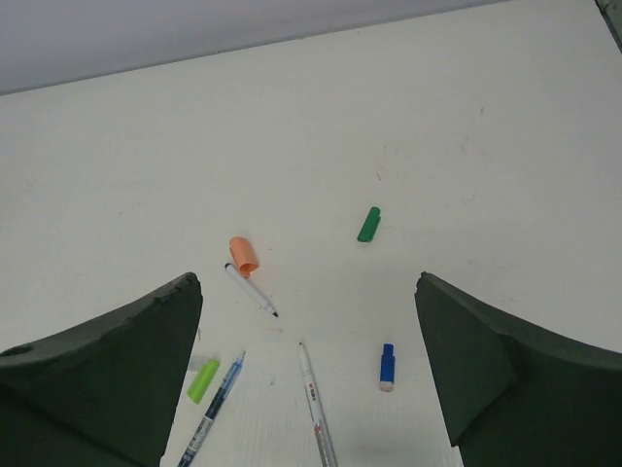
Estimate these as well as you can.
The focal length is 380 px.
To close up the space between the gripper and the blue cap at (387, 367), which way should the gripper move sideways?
right

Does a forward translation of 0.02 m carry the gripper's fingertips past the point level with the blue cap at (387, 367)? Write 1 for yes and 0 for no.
0

